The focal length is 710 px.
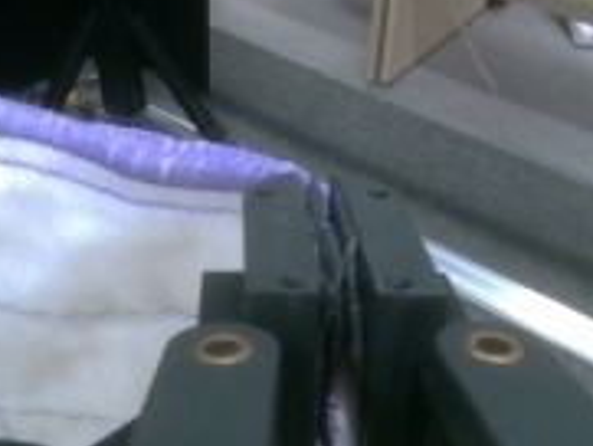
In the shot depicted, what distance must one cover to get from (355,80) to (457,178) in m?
0.430

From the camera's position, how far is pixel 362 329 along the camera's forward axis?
0.082m

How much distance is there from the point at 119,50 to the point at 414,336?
1612 millimetres

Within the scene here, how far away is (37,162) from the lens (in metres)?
0.123

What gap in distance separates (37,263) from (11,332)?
0.017 metres

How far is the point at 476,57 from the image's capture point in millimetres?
1943

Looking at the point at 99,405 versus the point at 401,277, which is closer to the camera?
the point at 401,277

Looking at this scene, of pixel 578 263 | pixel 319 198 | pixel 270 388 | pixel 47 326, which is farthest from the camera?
pixel 578 263

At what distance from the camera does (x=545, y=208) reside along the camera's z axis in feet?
4.996

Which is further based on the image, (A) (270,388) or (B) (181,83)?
(B) (181,83)

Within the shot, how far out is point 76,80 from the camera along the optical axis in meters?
1.587

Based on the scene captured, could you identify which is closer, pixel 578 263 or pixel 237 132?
pixel 578 263

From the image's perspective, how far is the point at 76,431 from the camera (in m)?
0.141

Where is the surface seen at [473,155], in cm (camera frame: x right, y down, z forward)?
(39.9, -15.4, 164.4)

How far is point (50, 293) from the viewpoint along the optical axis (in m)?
0.122

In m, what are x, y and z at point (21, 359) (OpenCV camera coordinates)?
(-0.052, 0.025, 0.132)

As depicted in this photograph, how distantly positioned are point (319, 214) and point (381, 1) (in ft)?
5.617

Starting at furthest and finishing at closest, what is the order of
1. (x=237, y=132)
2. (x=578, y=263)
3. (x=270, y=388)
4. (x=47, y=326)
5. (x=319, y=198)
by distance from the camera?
(x=237, y=132) > (x=578, y=263) > (x=47, y=326) > (x=319, y=198) > (x=270, y=388)

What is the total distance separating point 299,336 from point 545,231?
1.486m

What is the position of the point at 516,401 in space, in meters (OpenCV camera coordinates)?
(0.019, 0.015, 0.064)

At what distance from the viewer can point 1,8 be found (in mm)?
1369

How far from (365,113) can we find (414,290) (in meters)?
1.703

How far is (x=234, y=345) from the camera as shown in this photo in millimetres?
71
